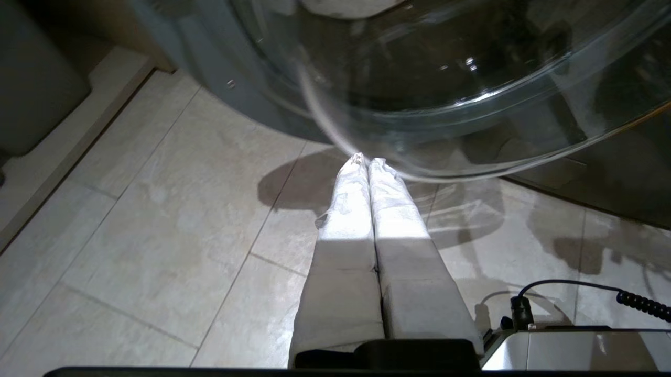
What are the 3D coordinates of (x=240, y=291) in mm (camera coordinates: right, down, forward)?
(-207, 219, 745)

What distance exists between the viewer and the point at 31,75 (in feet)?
2.432

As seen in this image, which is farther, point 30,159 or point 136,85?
point 136,85

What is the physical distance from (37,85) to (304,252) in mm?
706

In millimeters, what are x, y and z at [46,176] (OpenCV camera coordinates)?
(-688, -35, 810)

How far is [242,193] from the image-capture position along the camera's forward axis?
2.748 feet

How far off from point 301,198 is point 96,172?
0.528 metres

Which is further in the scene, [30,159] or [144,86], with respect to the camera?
[144,86]

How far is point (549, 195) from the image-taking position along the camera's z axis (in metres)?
0.828

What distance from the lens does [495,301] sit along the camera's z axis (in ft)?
2.392

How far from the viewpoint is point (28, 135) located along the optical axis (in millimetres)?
805

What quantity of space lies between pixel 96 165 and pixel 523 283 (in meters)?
1.068

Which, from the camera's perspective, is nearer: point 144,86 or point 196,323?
point 196,323

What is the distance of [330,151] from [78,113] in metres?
0.651

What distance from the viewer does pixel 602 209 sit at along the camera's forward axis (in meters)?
0.810

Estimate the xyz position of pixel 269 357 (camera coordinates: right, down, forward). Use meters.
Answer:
(-0.133, 0.337, 0.692)

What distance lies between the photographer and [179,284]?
75.2cm

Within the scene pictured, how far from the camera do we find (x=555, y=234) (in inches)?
31.04

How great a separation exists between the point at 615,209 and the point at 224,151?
3.123 ft

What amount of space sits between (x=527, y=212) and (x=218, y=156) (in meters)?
0.773

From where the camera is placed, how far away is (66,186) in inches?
33.40
